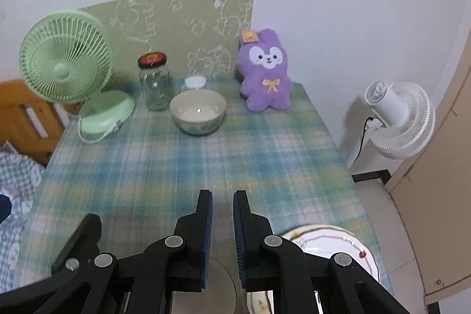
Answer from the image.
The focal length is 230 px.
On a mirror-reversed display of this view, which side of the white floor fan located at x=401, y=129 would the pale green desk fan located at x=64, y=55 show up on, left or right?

right

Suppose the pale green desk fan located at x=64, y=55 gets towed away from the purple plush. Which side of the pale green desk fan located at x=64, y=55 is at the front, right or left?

left

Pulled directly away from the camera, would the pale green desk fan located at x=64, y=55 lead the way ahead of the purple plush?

no

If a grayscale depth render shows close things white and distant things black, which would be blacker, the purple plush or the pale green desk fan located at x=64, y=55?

the purple plush

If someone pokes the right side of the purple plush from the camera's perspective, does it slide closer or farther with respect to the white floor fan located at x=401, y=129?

farther

